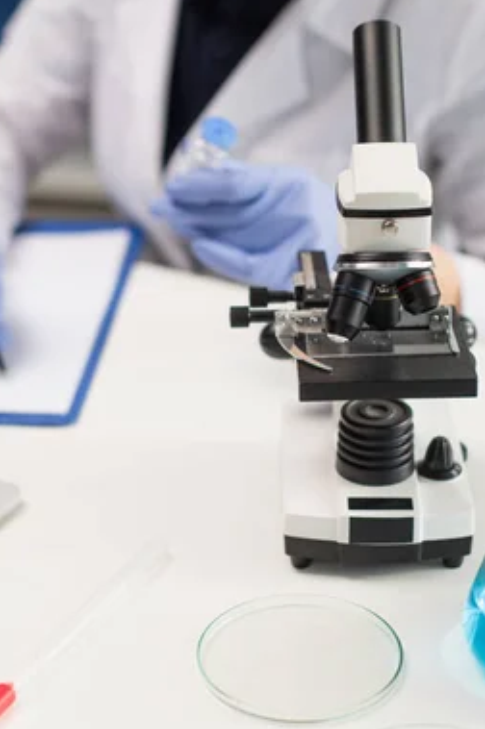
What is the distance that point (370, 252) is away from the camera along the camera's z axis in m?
0.75

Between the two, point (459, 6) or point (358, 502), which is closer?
point (358, 502)

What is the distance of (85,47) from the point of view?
1.63m

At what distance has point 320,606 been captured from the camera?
0.79m

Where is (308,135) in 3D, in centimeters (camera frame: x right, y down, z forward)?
(7, -25, 145)

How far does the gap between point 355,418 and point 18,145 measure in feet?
2.97

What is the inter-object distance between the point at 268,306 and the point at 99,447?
0.20 metres

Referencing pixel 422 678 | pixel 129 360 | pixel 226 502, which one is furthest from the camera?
pixel 129 360

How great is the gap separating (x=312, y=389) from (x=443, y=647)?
16 cm

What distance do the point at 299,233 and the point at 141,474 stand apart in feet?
1.15

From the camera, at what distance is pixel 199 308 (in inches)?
47.2

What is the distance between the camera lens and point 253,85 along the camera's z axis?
1.44 m

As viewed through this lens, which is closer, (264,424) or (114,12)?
(264,424)

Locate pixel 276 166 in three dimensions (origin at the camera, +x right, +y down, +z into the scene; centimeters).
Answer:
(3, -19, 131)

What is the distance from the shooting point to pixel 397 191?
0.73 m

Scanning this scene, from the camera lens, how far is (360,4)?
1.40 metres

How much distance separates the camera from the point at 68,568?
2.72 ft

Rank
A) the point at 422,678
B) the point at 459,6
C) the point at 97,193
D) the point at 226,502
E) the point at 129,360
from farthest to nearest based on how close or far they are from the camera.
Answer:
the point at 97,193 > the point at 459,6 > the point at 129,360 > the point at 226,502 > the point at 422,678

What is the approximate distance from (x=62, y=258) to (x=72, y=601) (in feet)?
1.93

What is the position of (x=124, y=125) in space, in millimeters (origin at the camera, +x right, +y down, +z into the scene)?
(-137, -276, 1554)

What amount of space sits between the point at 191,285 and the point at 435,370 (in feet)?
1.66

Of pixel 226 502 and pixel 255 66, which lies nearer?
pixel 226 502

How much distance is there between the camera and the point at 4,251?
135 centimetres
